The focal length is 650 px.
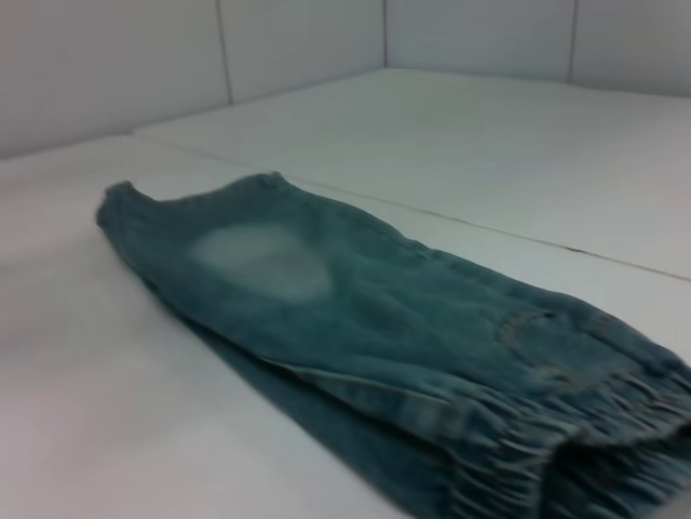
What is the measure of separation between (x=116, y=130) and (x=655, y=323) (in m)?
0.765

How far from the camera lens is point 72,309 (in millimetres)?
466

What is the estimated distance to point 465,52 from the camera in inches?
45.46

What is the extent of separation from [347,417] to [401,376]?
0.036m

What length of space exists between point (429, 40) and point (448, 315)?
0.919 metres

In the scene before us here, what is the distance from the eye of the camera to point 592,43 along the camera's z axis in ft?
3.273

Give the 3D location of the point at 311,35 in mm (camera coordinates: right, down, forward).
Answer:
(-70, -387, 1126)

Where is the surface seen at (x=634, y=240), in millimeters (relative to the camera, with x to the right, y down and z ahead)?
(224, -17, 524)

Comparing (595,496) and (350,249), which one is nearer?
(595,496)

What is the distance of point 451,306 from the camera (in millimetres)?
400

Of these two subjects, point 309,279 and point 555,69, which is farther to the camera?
point 555,69

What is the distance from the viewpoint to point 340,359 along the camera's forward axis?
0.353 meters

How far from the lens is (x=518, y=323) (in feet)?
1.248

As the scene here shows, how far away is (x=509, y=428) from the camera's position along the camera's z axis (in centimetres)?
27.5

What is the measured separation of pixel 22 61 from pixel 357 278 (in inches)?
23.74

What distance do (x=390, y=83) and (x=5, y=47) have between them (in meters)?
0.621

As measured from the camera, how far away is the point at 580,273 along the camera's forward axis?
0.478 m

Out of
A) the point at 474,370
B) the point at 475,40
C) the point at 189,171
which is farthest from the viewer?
the point at 475,40

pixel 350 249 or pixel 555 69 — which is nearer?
pixel 350 249

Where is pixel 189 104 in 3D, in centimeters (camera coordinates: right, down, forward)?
(-24.7, -23.8, 99.5)

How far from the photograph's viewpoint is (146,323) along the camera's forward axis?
44.3 centimetres

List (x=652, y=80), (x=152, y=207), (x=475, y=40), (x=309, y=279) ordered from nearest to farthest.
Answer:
(x=309, y=279)
(x=152, y=207)
(x=652, y=80)
(x=475, y=40)
